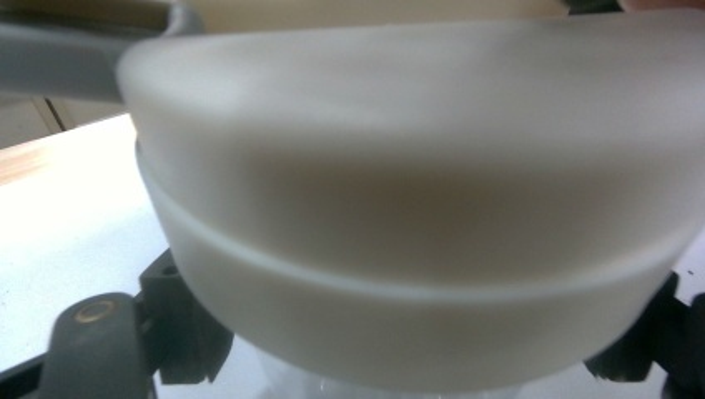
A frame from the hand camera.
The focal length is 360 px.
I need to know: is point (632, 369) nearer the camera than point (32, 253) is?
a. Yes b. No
a
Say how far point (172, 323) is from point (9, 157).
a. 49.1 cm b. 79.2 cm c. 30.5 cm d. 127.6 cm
c
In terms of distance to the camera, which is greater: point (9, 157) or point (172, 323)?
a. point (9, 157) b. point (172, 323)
a
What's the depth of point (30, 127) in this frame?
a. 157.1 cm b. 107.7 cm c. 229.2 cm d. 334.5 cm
b
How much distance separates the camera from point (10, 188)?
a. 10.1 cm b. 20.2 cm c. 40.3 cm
b
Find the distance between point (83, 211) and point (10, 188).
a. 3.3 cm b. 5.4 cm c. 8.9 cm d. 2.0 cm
b
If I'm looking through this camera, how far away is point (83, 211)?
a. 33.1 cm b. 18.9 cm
b
